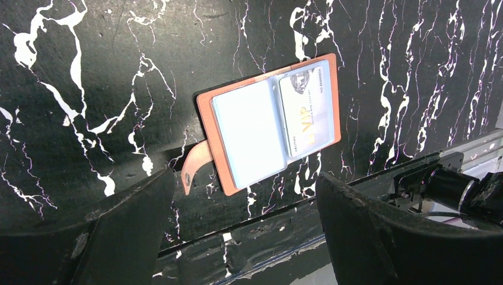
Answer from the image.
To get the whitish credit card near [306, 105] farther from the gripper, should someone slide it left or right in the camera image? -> Right.
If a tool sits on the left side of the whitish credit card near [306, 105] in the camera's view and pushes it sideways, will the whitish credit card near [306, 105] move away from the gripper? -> Yes.
